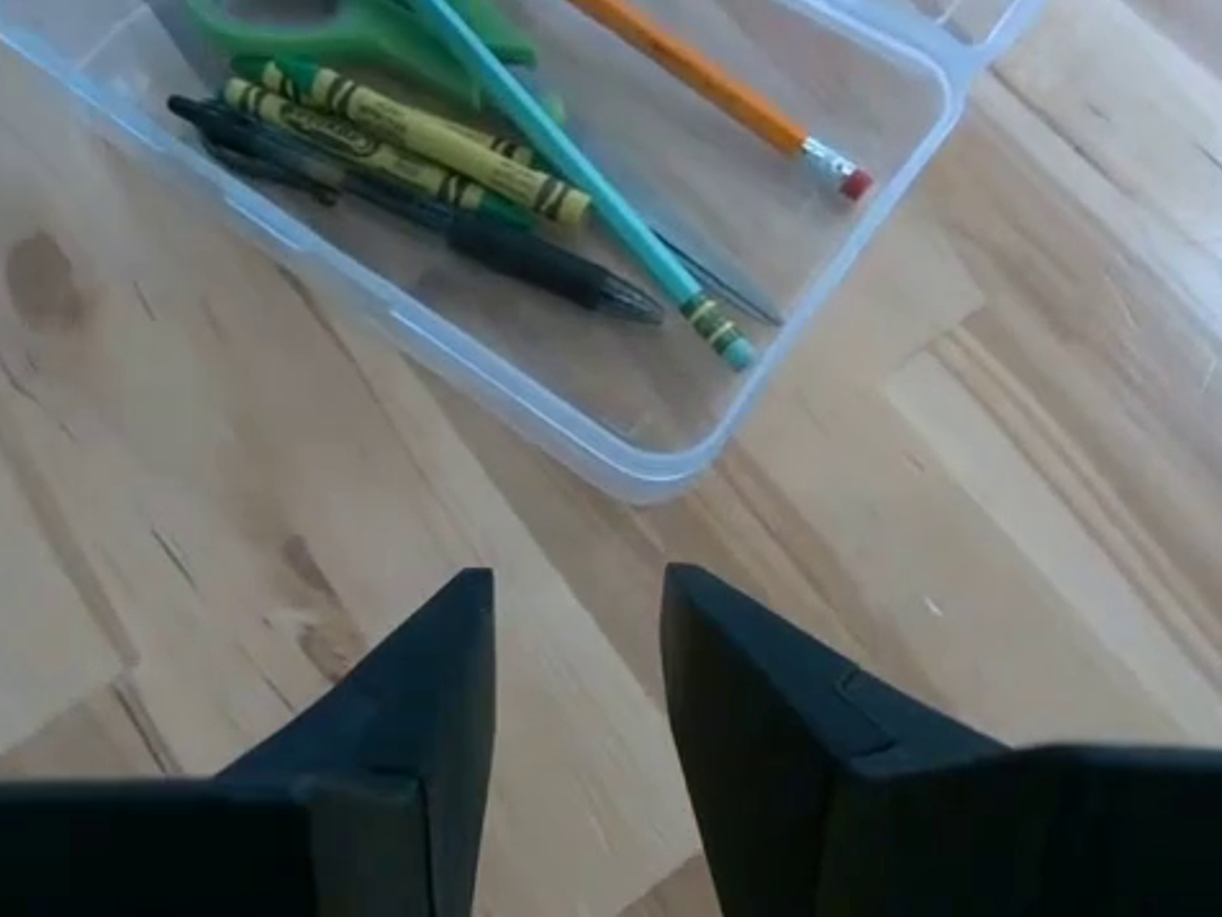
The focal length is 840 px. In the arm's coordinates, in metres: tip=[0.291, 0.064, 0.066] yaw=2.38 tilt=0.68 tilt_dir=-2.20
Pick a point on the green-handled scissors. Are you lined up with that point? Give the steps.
Green-handled scissors: pixel (373, 34)
Where the gripper would land if lowered straight down: (580, 658)
Gap right in the image ≈ -0.051 m
Gap up in the image ≈ 0.162 m
Image right, in the arm's axes = (cos(yaw), sin(yaw)) = (cos(2.38), sin(2.38)) = (-0.724, 0.690)
Image up, in the arm's axes = (-sin(yaw), cos(yaw)) = (-0.690, -0.724)
Move = gap right × image right + gap up × image up = -0.051 × (-0.724, 0.690) + 0.162 × (-0.690, -0.724) = (-0.075, -0.152) m
New position = tip + move = (0.291, 0.064) + (-0.075, -0.152) = (0.216, -0.088) m
Distance to move = √((-0.075)² + (-0.152)²) = 0.169 m
Lined up (within 0.02 m)? 0.169 ≥ 0.02, so no
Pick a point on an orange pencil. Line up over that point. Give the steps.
Orange pencil: pixel (750, 109)
Where the gripper would land if lowered straight down: (580, 658)
Gap right in the image ≈ 0.048 m
Gap up in the image ≈ 0.137 m
Image right, in the arm's axes = (cos(yaw), sin(yaw)) = (cos(2.38), sin(2.38)) = (-0.724, 0.690)
Image up, in the arm's axes = (-sin(yaw), cos(yaw)) = (-0.690, -0.724)
Move = gap right × image right + gap up × image up = 0.048 × (-0.724, 0.690) + 0.137 × (-0.690, -0.724) = (-0.129, -0.066) m
New position = tip + move = (0.291, 0.064) + (-0.129, -0.066) = (0.162, -0.002) m
Distance to move = √((-0.129)² + (-0.066)²) = 0.145 m
Lined up before the move (within 0.02 m)? 0.145 ≥ 0.02, so no
